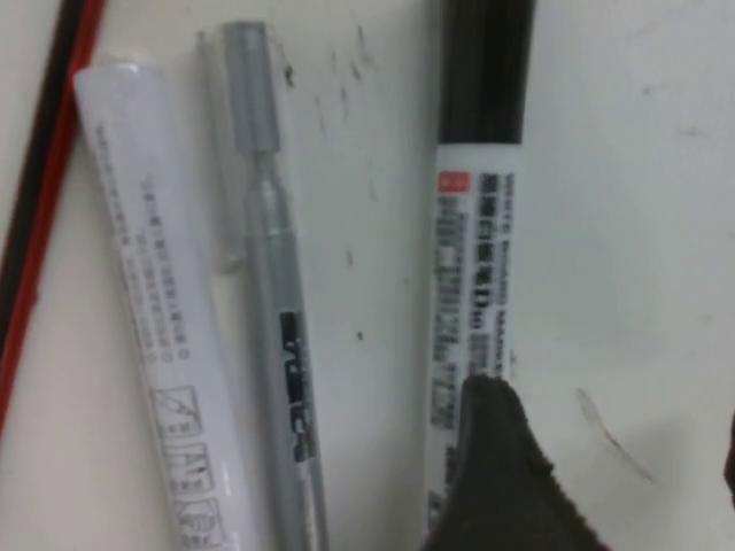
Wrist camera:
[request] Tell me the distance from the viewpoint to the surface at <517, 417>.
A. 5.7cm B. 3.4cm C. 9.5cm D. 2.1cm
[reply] C. 9.5cm
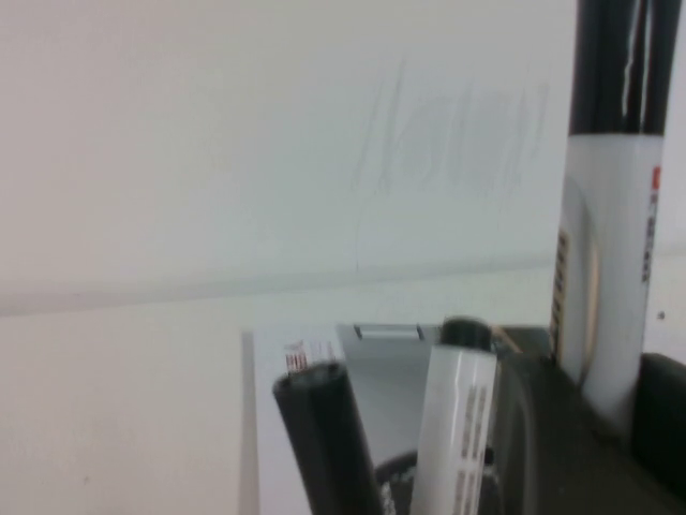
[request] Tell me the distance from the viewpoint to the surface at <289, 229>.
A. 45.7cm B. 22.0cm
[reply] A. 45.7cm
